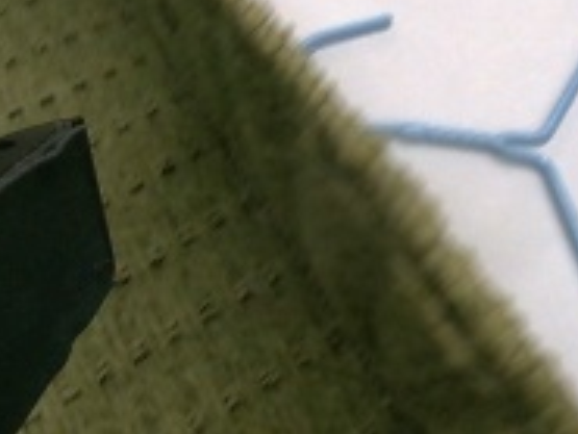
Work out whether the spot at pixel (139, 426) or the spot at pixel (223, 17) is the more distant one.
When the spot at pixel (139, 426) and the spot at pixel (223, 17) are compared by camera distance, the farther is the spot at pixel (139, 426).
What's the 3D distance the spot at pixel (85, 398) to the spot at pixel (45, 332)? (Unit: cm)
Going straight from the spot at pixel (85, 398) to the spot at pixel (45, 332) covers 12.9 cm.
In this picture, how far from the camera is the spot at pixel (323, 148)? (Unit: cm)
The distance between the lens and the spot at pixel (323, 148) is 10.7 cm.
Is the spot at pixel (167, 185) more in the foreground than the spot at pixel (85, 398)? Return a boolean.
False
